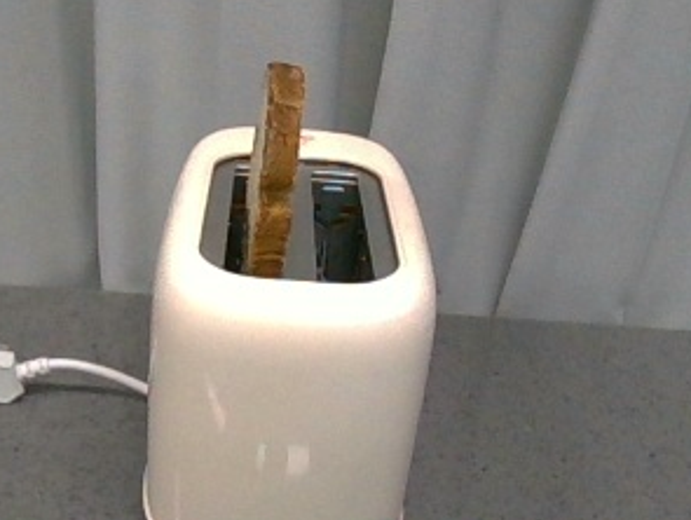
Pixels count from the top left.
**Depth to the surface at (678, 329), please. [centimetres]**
76.4 centimetres

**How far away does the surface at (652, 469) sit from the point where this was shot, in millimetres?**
593 millimetres

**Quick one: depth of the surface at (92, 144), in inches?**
26.8 inches

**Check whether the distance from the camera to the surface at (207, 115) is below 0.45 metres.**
no

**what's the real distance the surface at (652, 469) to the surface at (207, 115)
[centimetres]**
37.4 centimetres

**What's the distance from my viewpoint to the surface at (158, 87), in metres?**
0.652 metres

